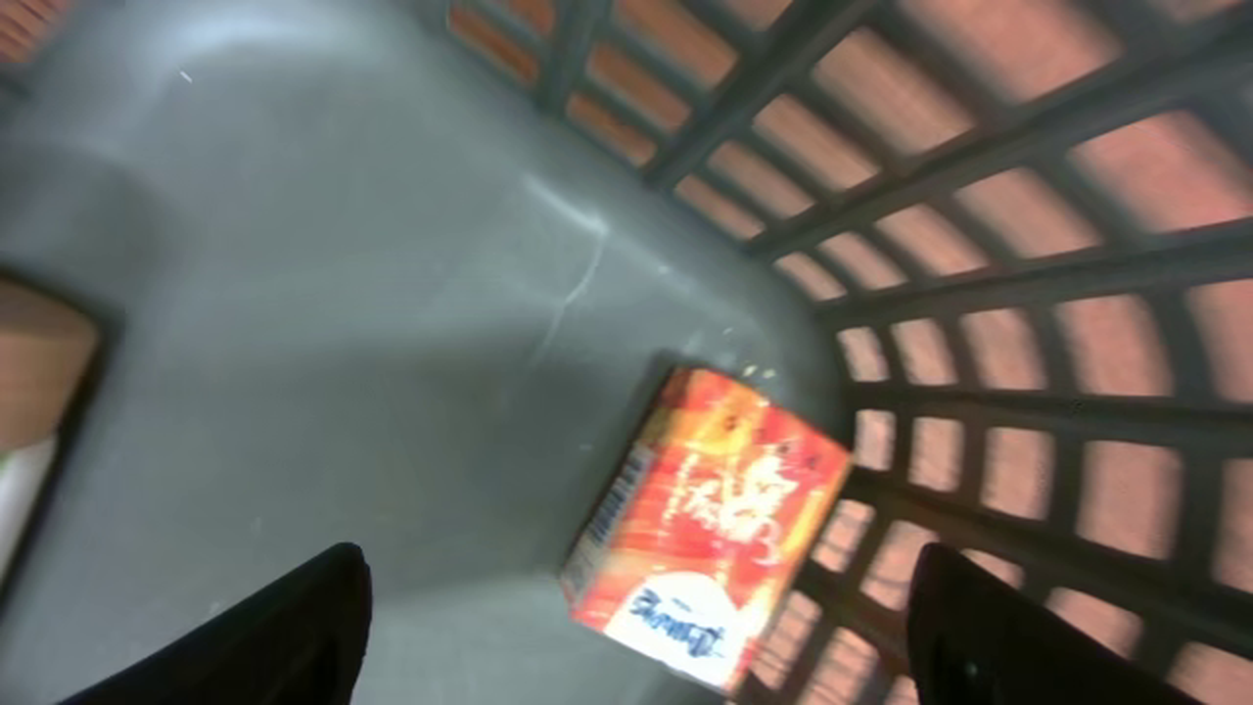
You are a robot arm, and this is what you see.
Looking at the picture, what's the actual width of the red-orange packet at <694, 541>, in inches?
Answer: 2.2 in
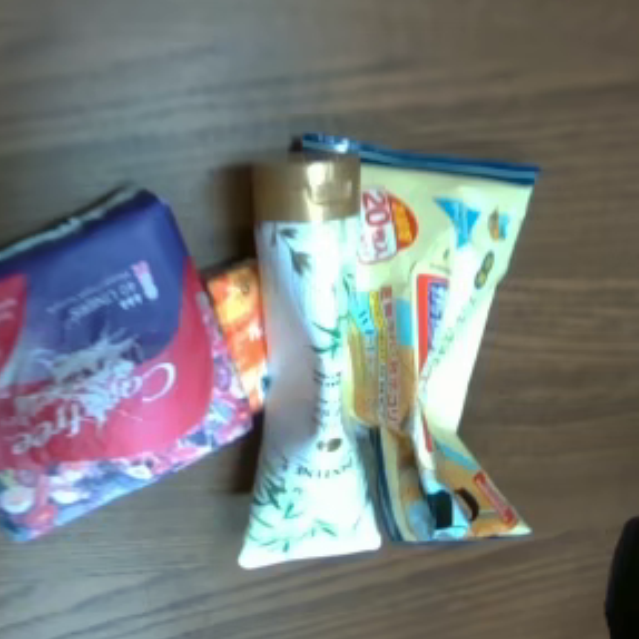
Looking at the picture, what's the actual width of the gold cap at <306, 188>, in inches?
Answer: 1.1 in
